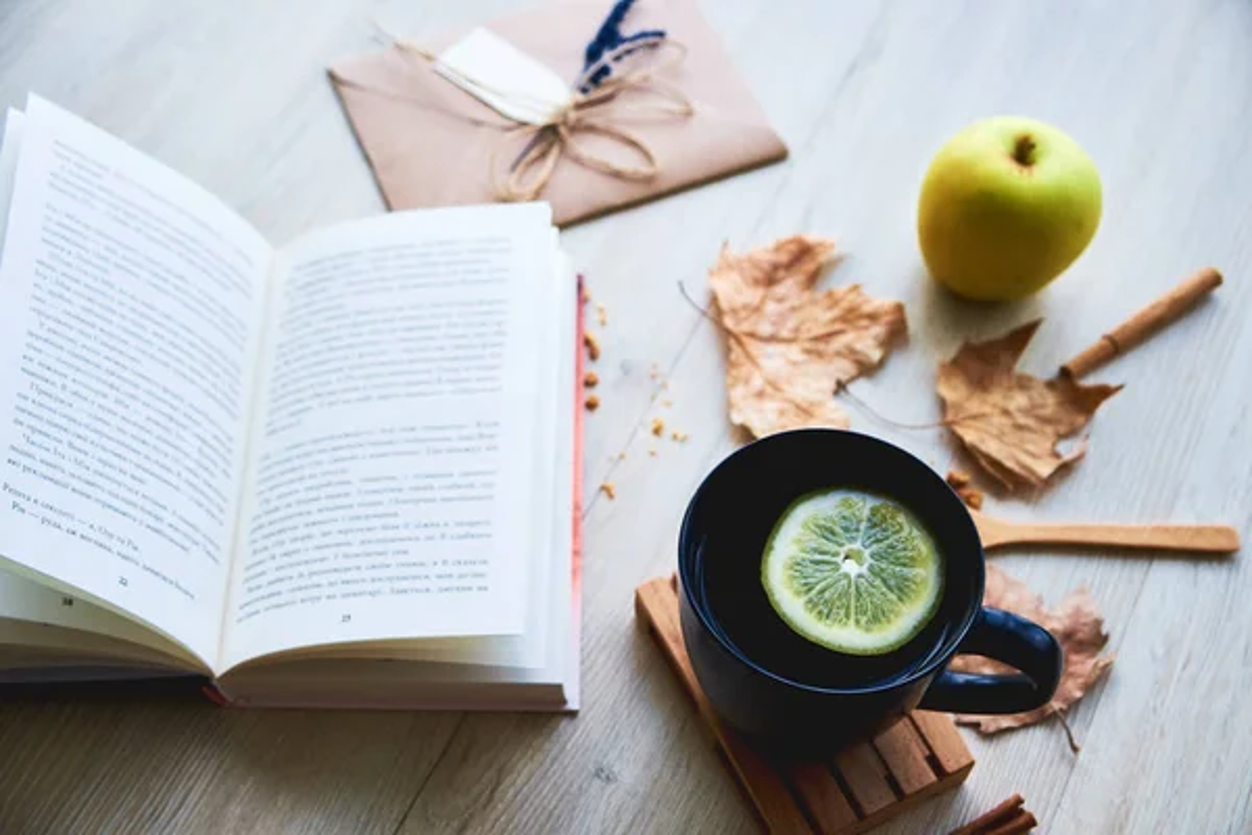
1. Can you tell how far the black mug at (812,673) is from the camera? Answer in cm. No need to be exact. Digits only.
57
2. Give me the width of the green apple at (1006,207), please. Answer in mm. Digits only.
74
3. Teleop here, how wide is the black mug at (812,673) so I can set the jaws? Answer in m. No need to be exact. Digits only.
0.10
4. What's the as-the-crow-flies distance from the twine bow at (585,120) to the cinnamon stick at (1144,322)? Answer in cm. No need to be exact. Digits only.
25
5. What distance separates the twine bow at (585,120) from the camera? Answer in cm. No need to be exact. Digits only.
79
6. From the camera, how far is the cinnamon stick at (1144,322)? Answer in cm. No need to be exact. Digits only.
72
